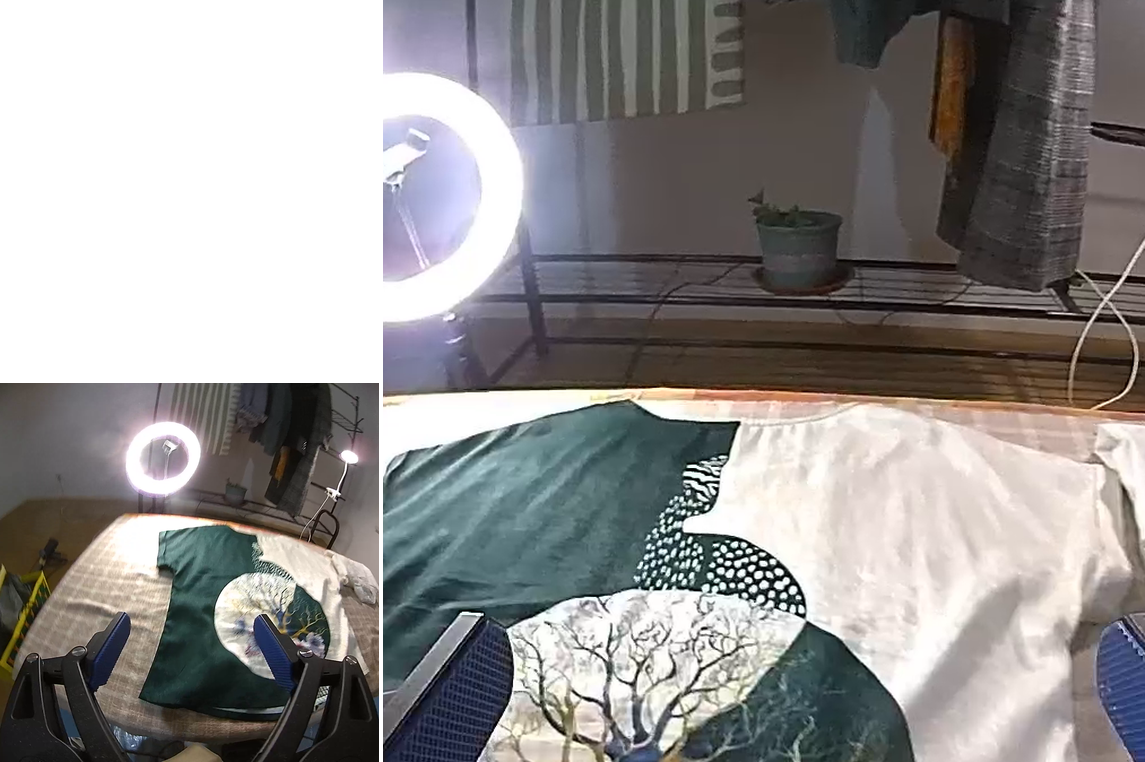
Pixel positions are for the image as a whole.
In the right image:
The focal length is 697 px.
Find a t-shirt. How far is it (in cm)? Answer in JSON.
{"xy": [932, 548], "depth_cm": 47.0}
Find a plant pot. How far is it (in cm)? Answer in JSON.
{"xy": [798, 242], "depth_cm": 112.9}
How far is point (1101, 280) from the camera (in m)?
1.300
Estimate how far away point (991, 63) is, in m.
0.888
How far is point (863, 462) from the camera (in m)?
0.562
